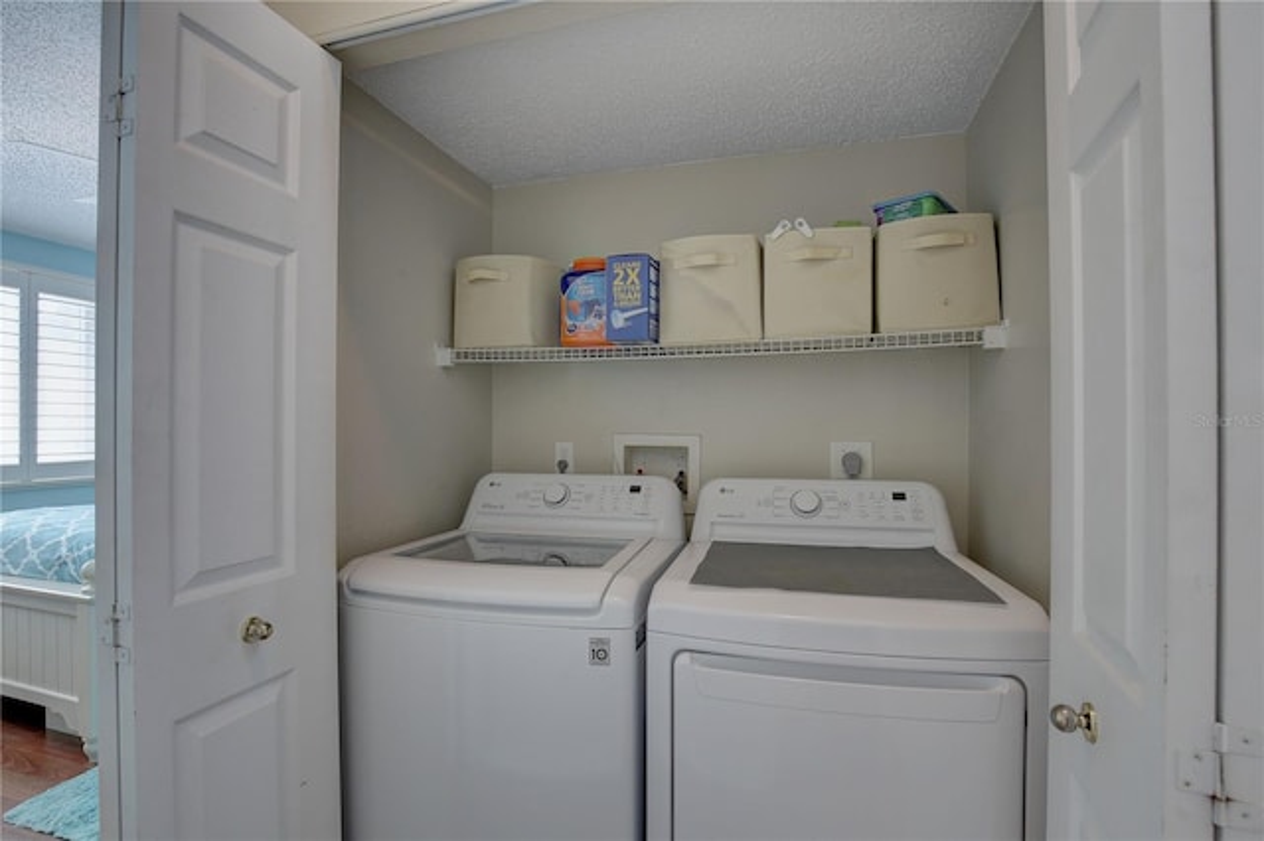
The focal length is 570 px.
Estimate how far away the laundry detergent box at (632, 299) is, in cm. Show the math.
Endpoints: (633, 252), (633, 345)
True size ≈ 29.0 cm
Apparent size = 345 - 252 = 93 px
Depth = focal length · true size / apparent size = 570 · 29.0 / 93 = 177.7 cm
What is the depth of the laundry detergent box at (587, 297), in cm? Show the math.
Endpoints: (581, 257), (584, 347)
True size ≈ 29.6 cm
Apparent size = √((584 - 581)² + (347 - 257)²) = 90 px
Depth = focal length · true size / apparent size = 570 · 29.6 / 90 = 187.5 cm
